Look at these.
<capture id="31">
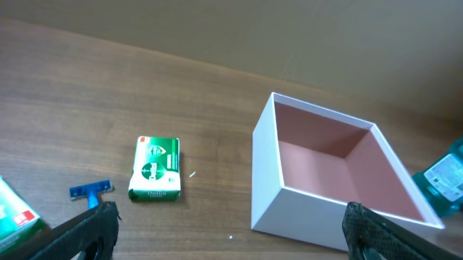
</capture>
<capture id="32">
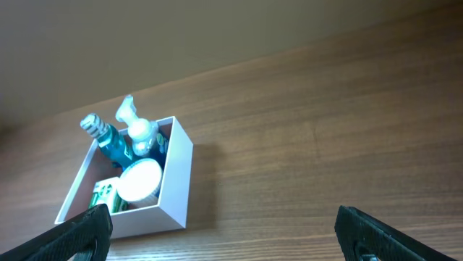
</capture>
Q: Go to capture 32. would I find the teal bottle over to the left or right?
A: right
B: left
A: B
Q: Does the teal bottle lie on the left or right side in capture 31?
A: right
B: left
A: A
